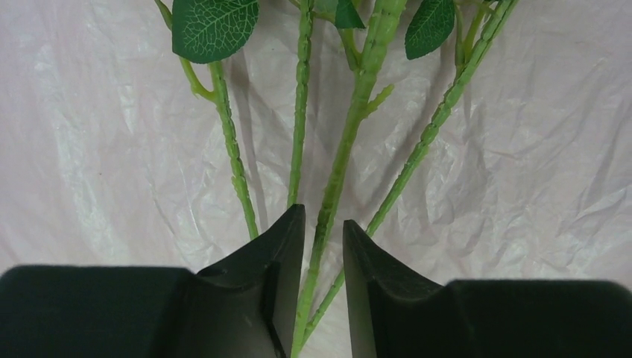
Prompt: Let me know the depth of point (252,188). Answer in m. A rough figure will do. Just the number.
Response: 0.18

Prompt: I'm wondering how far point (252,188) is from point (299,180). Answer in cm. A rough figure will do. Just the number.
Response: 3

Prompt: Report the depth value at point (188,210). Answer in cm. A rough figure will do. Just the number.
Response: 19

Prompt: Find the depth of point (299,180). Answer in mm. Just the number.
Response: 170

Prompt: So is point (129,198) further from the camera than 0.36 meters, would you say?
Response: No

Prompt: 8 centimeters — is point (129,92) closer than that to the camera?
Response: No

